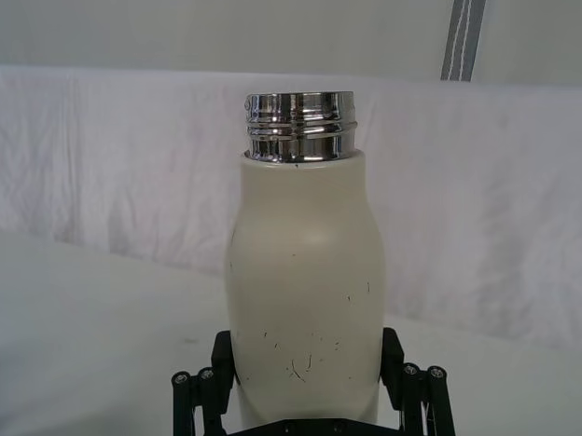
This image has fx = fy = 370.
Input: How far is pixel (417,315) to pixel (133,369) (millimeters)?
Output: Roughly 385 millimeters in a straight line.
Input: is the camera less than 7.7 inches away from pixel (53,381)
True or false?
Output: False.
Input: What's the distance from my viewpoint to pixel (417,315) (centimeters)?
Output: About 53.6 centimeters from the camera.
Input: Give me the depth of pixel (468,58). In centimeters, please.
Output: Roughly 64.2 centimeters.
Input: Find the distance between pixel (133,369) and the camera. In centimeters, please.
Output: 34.5 centimeters, roughly.
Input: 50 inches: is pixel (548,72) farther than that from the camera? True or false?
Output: False.
